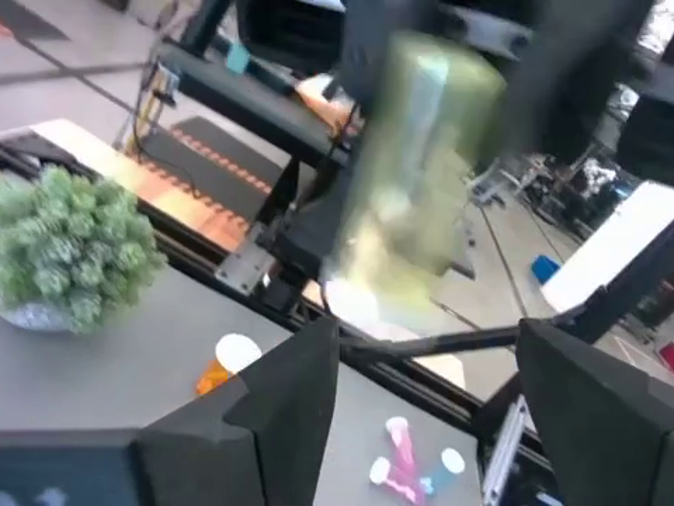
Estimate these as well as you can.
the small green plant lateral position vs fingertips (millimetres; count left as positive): 267
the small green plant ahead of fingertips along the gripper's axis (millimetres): 235
